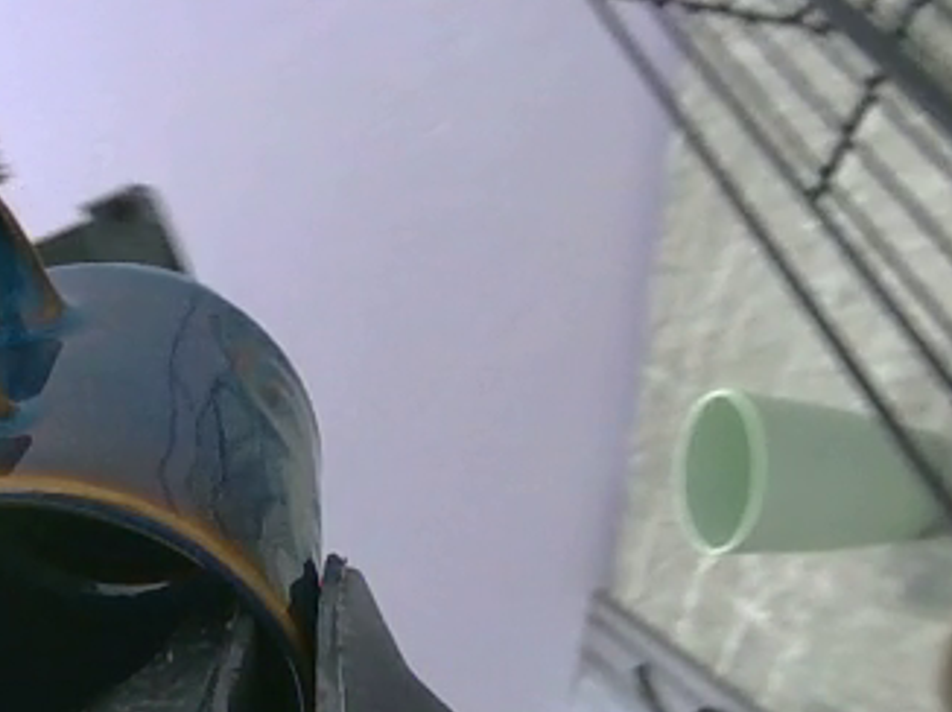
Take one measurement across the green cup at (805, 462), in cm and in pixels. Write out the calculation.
Actual size ≈ 6.8 cm
Edges: (804, 404), (809, 550)
Size in the image = √((809 − 804)² + (550 − 404)²) = 146 px
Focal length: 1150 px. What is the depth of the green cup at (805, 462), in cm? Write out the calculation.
Depth = focal length × actual size ÷ size in the image = 1150 × 6.8 ÷ 146 = 53.6 cm
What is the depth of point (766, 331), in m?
0.703
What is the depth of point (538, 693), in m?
0.927
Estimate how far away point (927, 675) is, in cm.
54.5
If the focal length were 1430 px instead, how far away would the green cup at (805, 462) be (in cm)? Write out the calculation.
Depth = focal length × actual size ÷ size in the image = 1430 × 6.8 ÷ 146 = 66.6 cm
